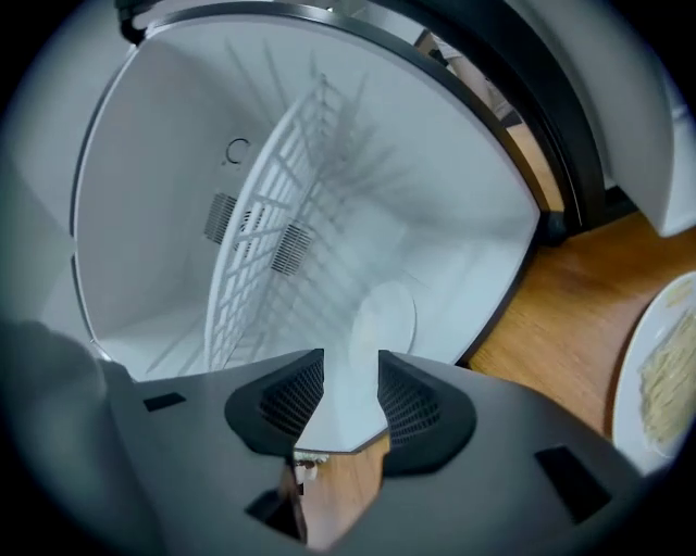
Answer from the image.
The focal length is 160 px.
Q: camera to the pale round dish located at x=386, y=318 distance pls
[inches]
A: ~8.8 in.
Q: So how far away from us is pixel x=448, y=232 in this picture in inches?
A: ~7.7 in.
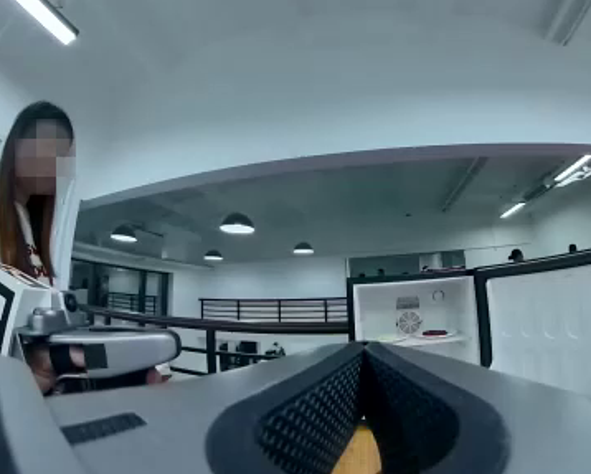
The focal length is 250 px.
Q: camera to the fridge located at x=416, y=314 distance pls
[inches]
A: ~33.3 in.
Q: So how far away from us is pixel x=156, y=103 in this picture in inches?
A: ~99.7 in.
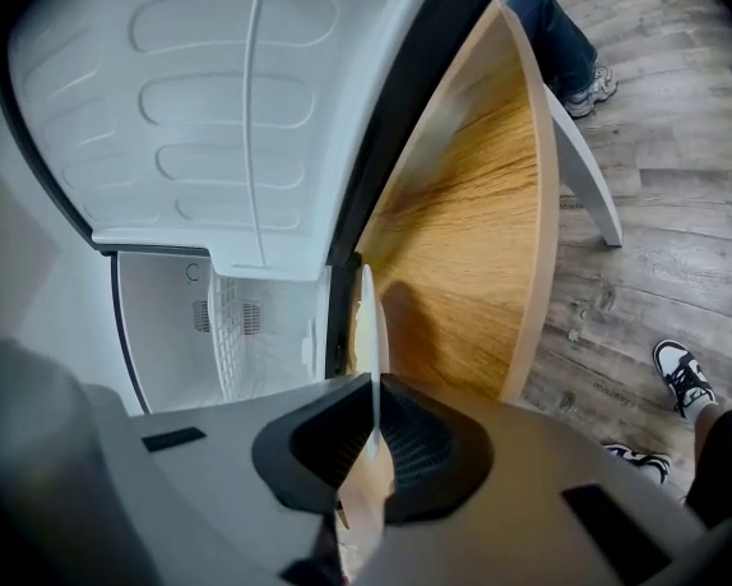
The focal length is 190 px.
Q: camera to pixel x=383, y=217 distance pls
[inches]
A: ~9.7 in.
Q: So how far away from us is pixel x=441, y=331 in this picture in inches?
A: ~5.1 in.
